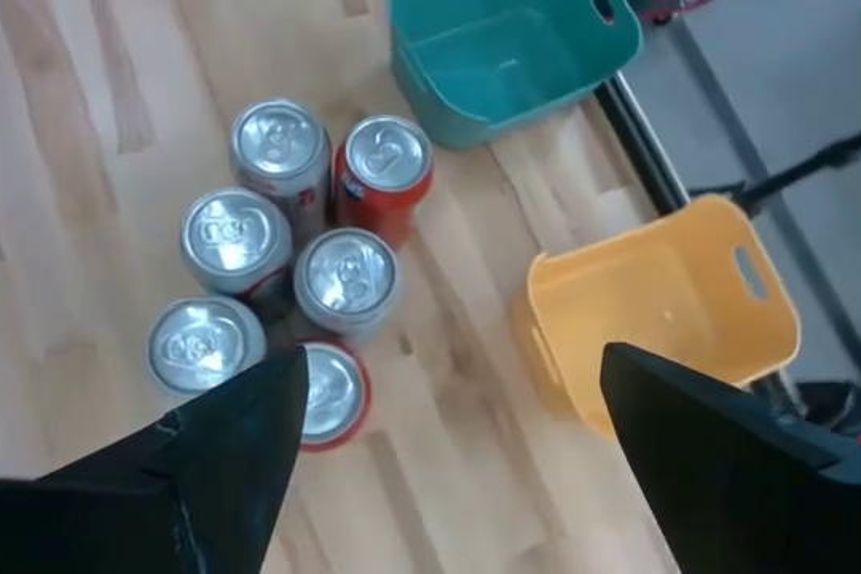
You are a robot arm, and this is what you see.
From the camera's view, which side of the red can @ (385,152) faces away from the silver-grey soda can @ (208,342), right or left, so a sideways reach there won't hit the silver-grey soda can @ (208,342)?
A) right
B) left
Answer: A)
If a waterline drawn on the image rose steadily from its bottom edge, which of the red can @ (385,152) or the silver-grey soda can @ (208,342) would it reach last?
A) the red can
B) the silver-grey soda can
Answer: A)
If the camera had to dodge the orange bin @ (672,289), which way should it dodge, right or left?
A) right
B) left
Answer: B)
